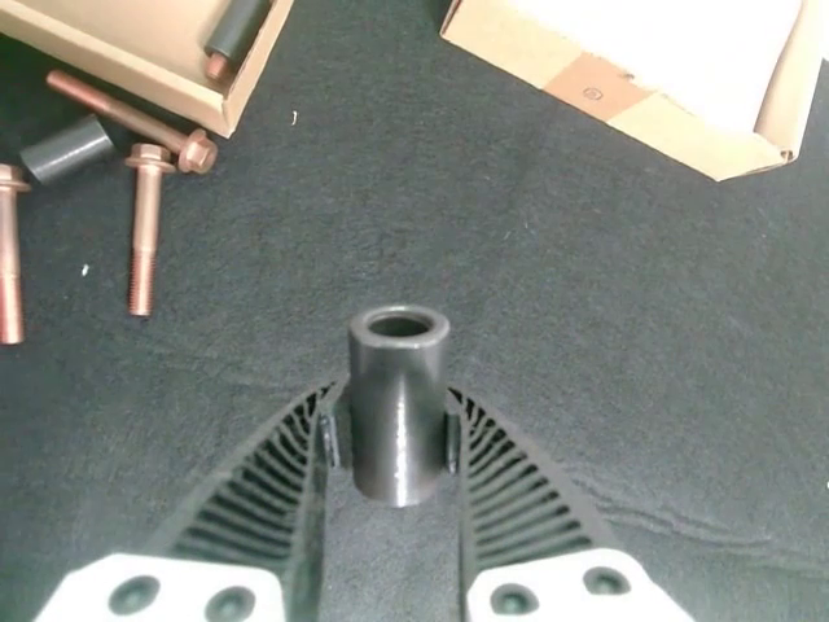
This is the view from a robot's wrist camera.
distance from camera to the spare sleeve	9.6 in
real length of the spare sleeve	1.4 in
